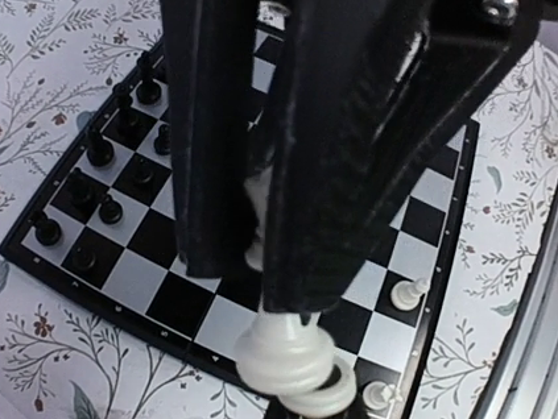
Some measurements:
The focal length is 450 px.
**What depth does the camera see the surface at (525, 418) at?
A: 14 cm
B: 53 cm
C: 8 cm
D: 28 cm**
D

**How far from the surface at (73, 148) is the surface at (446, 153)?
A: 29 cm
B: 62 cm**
A

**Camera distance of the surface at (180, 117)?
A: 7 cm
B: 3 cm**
A

